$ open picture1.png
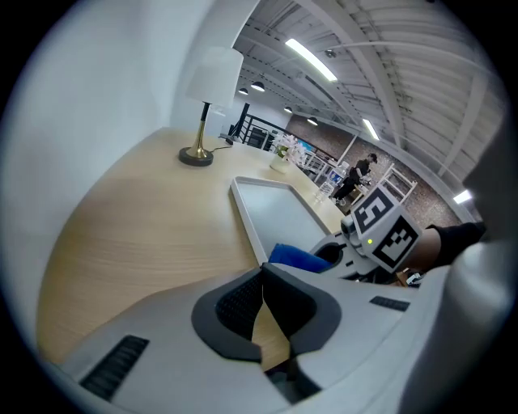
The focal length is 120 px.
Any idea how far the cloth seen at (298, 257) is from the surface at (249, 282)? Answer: 12.8 cm
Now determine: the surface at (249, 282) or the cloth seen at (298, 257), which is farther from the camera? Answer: the cloth seen at (298, 257)
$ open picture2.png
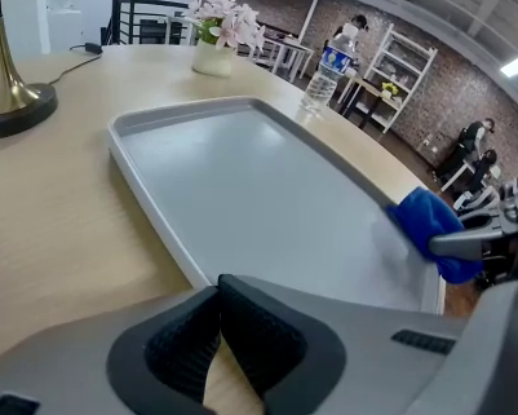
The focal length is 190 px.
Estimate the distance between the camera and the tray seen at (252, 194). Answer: 19.7 cm
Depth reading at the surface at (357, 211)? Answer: 24.8 cm
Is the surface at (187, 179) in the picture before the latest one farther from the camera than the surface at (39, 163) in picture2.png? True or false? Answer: true
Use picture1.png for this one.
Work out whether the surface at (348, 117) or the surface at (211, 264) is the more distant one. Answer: the surface at (348, 117)
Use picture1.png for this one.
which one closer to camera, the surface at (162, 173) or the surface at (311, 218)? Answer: the surface at (162, 173)
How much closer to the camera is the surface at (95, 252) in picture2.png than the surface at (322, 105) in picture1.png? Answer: 406.9 cm
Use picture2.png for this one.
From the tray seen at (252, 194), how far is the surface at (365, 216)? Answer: 15.8 cm
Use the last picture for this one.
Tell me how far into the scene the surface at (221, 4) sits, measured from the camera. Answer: 29.1 cm
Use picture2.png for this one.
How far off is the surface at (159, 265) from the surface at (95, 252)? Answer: 5.1 cm
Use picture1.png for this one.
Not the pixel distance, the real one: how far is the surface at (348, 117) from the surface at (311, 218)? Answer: 624.1 cm
